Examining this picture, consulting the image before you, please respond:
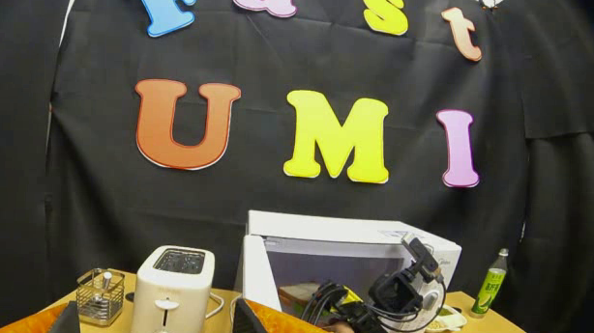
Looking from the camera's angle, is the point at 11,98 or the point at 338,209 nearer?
the point at 11,98

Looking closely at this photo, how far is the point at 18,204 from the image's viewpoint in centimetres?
57.5

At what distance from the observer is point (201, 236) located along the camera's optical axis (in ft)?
2.735

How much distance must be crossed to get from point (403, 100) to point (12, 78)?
119.9cm

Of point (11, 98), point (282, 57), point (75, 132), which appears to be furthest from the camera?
point (282, 57)

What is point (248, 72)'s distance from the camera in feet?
2.962

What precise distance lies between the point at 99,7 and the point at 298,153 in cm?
87.6

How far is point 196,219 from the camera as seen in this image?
833 mm

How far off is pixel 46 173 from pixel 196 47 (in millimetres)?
649

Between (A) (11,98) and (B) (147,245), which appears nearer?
(A) (11,98)

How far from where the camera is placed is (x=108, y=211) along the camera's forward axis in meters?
0.761

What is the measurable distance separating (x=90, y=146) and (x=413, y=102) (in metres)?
1.054

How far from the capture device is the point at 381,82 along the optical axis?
998mm

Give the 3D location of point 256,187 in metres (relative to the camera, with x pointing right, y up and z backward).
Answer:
(-0.114, -0.069, -0.880)

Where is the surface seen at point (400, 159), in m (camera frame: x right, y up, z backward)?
(0.347, 0.026, -0.988)

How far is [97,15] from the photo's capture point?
77.1 centimetres

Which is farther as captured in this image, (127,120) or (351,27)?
(351,27)

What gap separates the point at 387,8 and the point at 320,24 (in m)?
0.335

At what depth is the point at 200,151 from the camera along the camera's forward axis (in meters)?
0.849

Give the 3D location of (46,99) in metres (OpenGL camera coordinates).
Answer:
(-0.699, 0.239, -0.659)

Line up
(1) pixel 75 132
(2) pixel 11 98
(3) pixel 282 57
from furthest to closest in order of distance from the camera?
(3) pixel 282 57 > (1) pixel 75 132 > (2) pixel 11 98

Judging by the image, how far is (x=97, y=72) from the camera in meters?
0.771

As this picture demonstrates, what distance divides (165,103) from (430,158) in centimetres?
87.8
